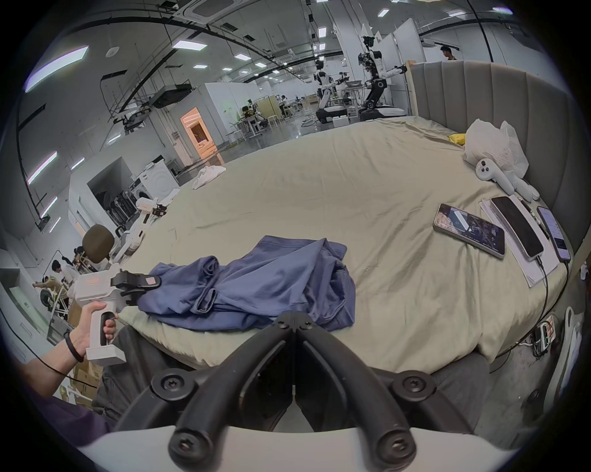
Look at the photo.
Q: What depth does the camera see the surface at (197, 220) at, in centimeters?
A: 55.8 cm.
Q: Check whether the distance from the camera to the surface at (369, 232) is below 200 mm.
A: No.
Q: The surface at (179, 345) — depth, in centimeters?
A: 22.6 cm, roughly.
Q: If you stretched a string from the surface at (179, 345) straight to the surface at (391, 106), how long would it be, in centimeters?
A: Around 322.6 cm, point to point.
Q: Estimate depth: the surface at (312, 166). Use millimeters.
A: The depth is 546 mm.
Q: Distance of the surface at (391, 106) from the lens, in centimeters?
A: 192.4 cm or so.
